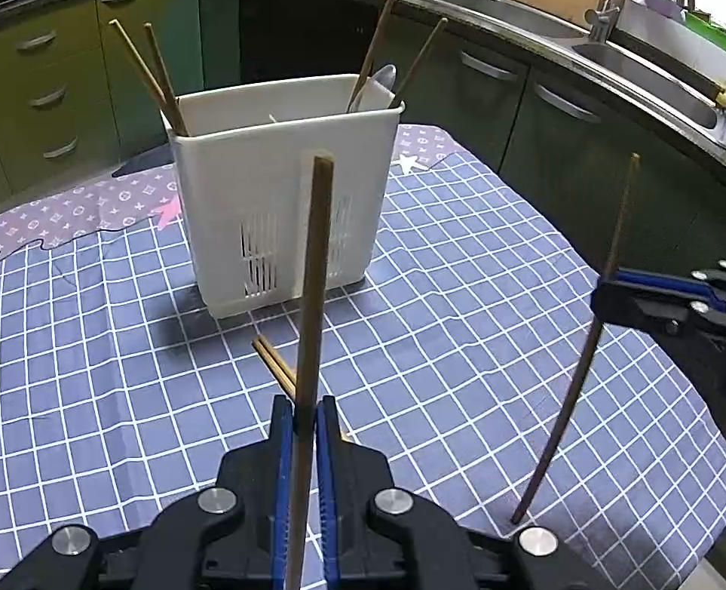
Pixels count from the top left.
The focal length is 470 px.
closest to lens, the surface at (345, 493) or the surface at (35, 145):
The surface at (345, 493).
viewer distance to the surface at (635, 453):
310 millimetres.
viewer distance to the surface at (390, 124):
278 millimetres.
